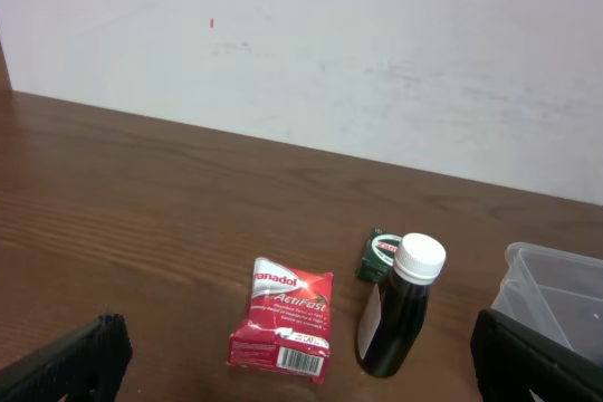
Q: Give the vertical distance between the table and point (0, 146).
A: Its height is 0.000 m.
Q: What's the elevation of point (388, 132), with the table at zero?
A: It's 0.054 m up.
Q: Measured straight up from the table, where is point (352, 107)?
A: Its height is 0.083 m.
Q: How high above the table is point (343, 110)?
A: It's 0.076 m up.
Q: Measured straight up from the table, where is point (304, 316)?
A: Its height is 0.038 m.
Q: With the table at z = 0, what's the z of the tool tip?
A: The tips are 0.169 m up.
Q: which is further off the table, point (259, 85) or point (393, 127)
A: It's point (259, 85).
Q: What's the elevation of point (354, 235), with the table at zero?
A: It's 0.000 m up.
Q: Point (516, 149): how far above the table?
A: It's 0.069 m up.
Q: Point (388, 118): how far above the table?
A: Its height is 0.077 m.
